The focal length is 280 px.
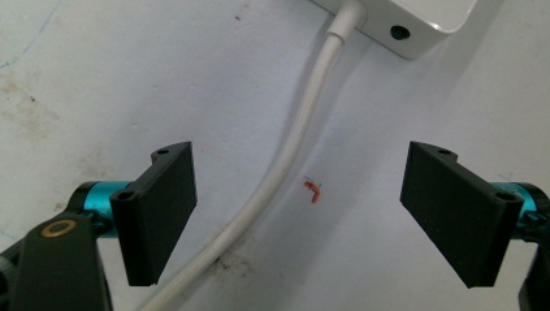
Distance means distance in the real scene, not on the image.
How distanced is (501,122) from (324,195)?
102 mm

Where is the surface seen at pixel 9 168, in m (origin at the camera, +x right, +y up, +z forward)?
(-0.125, -0.006, 0.131)

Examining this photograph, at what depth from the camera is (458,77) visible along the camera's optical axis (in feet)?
0.48

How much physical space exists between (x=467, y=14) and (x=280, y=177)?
0.11 metres

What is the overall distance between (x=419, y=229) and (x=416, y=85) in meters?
0.07

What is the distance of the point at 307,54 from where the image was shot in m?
0.14

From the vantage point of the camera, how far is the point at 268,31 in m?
0.14

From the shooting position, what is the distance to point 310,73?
0.14 meters

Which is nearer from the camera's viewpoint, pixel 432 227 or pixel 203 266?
pixel 432 227

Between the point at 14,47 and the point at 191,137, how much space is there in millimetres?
93

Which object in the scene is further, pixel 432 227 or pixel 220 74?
pixel 220 74

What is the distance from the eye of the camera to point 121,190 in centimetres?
7.1

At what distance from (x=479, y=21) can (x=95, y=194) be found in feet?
0.63

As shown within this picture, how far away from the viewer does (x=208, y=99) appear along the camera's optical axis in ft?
0.45

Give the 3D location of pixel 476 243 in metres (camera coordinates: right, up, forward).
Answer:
(0.051, -0.023, 0.072)

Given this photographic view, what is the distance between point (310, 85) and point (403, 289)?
0.11m

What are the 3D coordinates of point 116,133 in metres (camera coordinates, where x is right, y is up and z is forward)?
(-0.076, 0.011, 0.135)

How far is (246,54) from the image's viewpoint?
0.14m

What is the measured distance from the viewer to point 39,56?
0.438 ft

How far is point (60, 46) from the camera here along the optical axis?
13.4 cm
